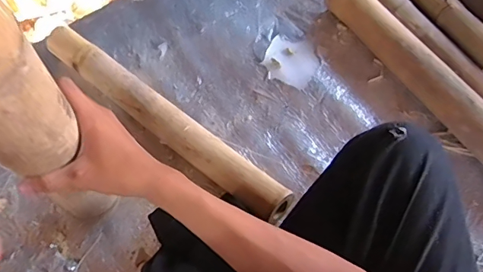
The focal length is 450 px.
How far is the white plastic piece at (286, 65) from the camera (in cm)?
81.8
